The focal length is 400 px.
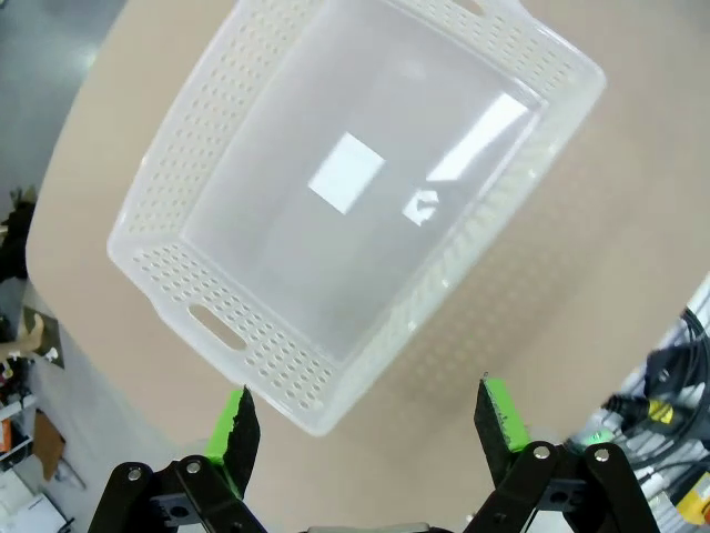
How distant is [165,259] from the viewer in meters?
0.300

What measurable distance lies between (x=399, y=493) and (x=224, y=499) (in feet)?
1.007

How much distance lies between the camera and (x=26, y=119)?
4.768ft

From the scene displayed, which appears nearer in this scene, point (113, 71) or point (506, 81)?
point (506, 81)

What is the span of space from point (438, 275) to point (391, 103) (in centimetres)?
12.9

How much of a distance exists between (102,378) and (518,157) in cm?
204.4

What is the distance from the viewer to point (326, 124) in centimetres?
28.5

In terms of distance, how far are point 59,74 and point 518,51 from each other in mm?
2033

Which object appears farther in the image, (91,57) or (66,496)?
(66,496)

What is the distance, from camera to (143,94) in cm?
31.5

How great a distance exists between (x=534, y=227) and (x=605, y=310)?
87 mm

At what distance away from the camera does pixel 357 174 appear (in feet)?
0.941

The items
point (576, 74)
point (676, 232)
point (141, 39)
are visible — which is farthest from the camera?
point (141, 39)

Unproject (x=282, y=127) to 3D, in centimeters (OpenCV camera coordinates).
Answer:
(-5.5, -11.2, 29.3)

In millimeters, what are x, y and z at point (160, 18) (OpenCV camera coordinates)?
(-185, -242, 297)

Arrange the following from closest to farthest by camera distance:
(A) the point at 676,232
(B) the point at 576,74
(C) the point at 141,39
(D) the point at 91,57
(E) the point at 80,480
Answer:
(B) the point at 576,74, (A) the point at 676,232, (C) the point at 141,39, (D) the point at 91,57, (E) the point at 80,480

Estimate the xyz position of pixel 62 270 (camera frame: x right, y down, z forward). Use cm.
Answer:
(-34.0, -0.2, 38.2)

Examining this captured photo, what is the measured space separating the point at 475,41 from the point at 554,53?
2.86 inches

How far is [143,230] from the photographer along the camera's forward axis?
0.286 meters

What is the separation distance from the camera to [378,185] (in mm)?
285

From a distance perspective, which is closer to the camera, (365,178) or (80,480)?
(365,178)

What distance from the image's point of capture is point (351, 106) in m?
0.278

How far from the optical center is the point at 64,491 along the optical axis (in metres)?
2.078
